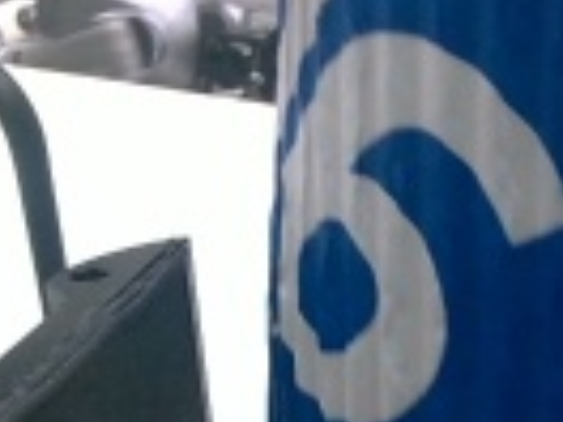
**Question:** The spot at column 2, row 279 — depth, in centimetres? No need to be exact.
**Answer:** The depth is 37 centimetres.

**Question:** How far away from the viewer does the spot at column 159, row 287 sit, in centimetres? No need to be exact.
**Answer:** The spot at column 159, row 287 sits about 9 centimetres away.

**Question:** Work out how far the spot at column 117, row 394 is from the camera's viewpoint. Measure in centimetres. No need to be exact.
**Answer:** That's 9 centimetres.

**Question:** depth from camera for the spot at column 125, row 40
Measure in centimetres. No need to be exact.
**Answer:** 182 centimetres.

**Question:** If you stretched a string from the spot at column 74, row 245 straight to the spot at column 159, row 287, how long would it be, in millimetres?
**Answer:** I'd say 300 millimetres.

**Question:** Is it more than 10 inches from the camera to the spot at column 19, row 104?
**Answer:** Nope

